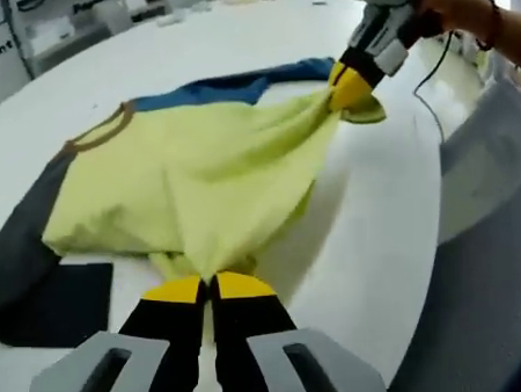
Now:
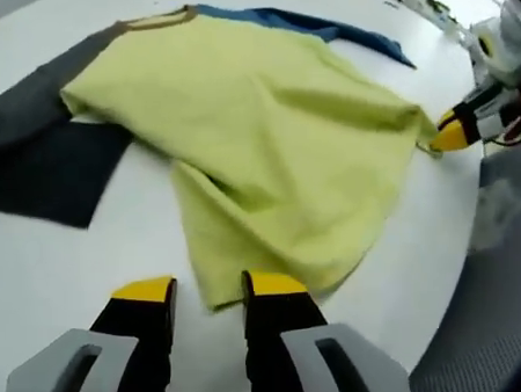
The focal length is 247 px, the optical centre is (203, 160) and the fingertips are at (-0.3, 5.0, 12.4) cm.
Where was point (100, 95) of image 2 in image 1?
[74, 230]
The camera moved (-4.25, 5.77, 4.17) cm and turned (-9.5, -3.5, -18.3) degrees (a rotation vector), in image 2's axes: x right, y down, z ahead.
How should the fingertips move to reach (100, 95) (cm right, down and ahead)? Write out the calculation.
Same point in image 1: (74, 230)
Lens distortion: too large to triangulate
Estimated depth: about 19.4 cm
Right of the camera: about -8.9 cm
Down from the camera: about -5.6 cm
From the fingertips = (right, down, depth) - fingertips = (-8.9, -5.6, 19.4) - (-0.3, 5.0, 12.4) = (-8.6, -10.6, 7.0) cm
Between the fingers? no
